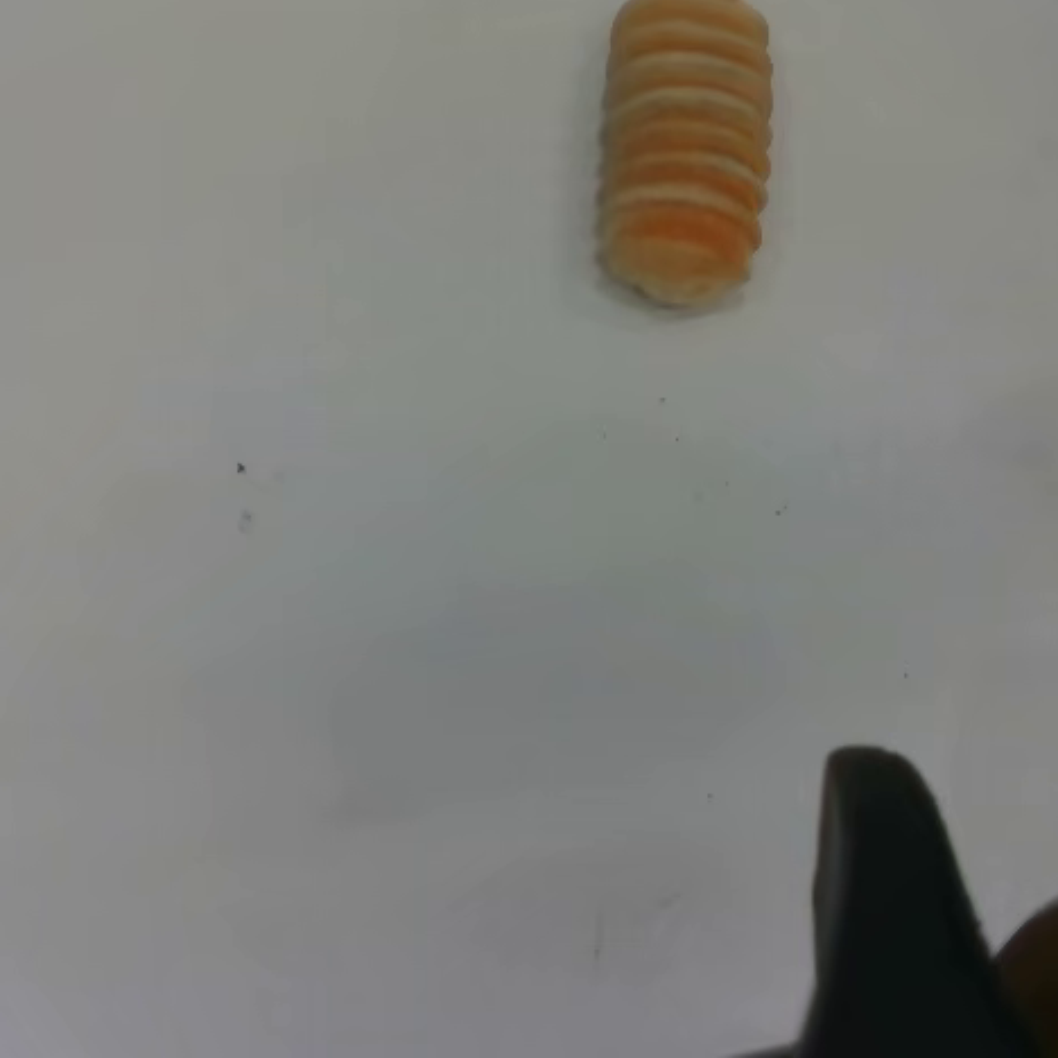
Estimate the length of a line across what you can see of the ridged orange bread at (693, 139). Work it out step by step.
True span ≈ 6.2 cm
Edge pixels: (602, 134), (767, 144)
Span in pixels = √((767 − 602)² + (144 − 134)²) = 165 px
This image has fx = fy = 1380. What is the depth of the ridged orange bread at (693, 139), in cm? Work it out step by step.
Depth = focal length × true span ÷ span in pixels = 1380 × 6.2 ÷ 165 = 51.9 cm
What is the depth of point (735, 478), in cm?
48.4
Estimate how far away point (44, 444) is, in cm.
50.8
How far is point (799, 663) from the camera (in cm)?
45.1
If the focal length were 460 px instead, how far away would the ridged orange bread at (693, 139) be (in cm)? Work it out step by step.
Depth = focal length × true span ÷ span in pixels = 460 × 6.2 ÷ 165 = 17.3 cm
